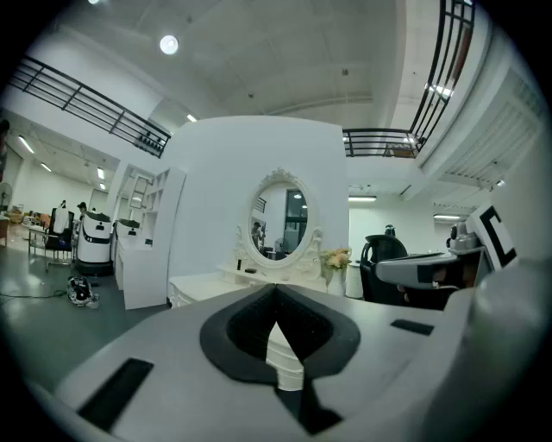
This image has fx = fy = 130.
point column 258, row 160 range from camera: 1.103 metres.
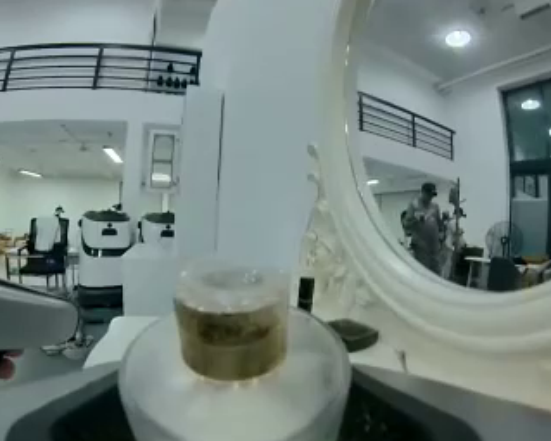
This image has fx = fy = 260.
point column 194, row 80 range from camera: 3.502 metres.
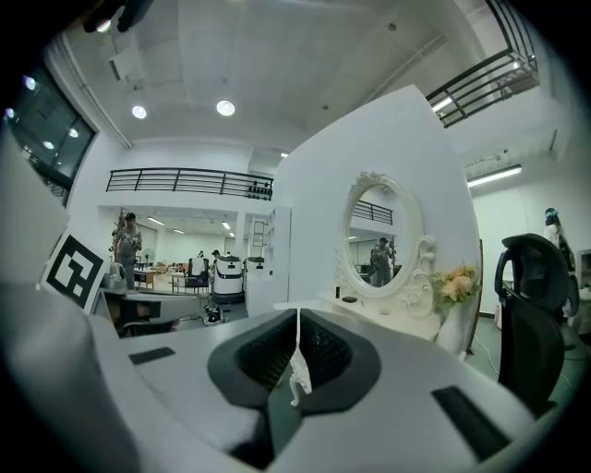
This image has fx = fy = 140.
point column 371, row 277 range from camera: 0.693 metres.
